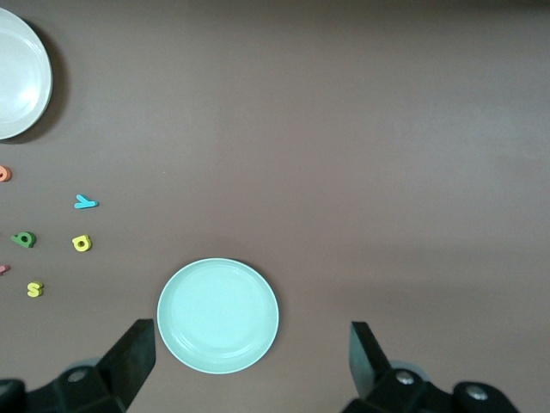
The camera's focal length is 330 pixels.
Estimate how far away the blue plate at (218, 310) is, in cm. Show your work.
Actual span ≈ 19.7 cm
Opposite edges: (157, 316), (278, 316)
Span in the image = 278 - 157 = 121 px
Depth = focal length * actual span / span in the image = 330 * 19.7 / 121 = 53.7 cm
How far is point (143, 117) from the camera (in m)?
0.531
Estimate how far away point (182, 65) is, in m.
0.522
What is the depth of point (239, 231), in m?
0.549
